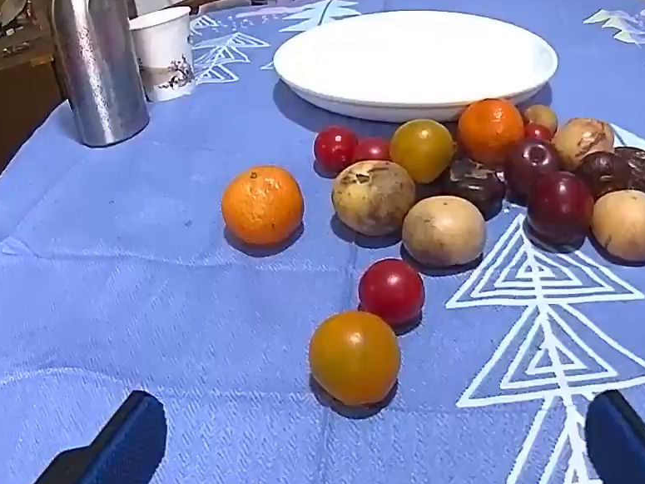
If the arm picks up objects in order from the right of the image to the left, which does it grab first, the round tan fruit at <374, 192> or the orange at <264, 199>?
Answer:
the round tan fruit
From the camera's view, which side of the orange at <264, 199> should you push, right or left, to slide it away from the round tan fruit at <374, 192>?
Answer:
right
